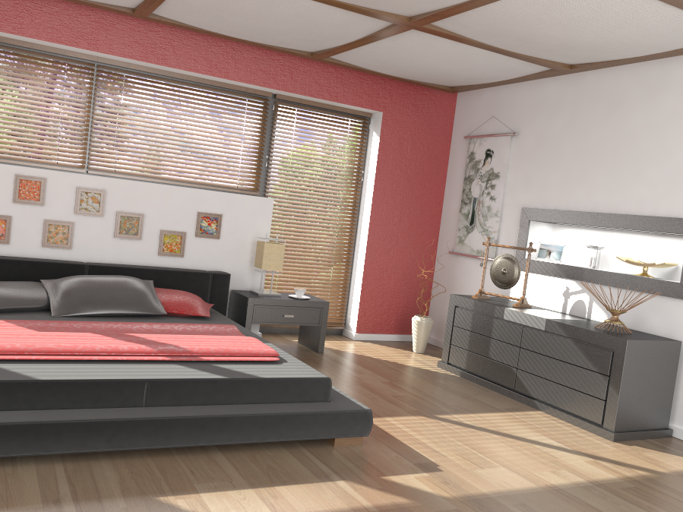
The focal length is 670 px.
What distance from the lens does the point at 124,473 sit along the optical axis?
8.80ft

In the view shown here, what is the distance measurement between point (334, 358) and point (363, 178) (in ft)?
6.06

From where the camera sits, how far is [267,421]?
3.08 metres

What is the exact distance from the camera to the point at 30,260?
15.2ft

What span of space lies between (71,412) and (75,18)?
3.24 m

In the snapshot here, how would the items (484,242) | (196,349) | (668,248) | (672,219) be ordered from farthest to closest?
(484,242) → (668,248) → (672,219) → (196,349)

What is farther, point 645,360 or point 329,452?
point 645,360

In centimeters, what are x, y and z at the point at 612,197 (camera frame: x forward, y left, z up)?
(481, -193, 42)

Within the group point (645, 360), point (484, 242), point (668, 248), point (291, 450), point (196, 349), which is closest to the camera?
point (291, 450)

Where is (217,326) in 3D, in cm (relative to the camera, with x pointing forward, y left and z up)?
(417, 77, -44)

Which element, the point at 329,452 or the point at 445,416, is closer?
the point at 329,452

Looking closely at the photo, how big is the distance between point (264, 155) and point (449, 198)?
72.3 inches

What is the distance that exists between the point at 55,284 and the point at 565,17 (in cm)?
343

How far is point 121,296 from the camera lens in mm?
4333

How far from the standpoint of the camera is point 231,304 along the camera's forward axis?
5445mm

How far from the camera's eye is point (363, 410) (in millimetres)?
3330

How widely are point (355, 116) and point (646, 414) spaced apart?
3553 mm

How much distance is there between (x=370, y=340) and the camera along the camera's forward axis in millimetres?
6300

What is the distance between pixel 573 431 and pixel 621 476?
0.70 metres

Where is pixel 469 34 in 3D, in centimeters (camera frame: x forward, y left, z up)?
(432, -81, 141)

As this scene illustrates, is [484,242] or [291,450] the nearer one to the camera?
[291,450]

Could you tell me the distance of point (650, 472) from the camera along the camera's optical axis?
350 centimetres

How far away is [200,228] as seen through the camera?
5.34 meters
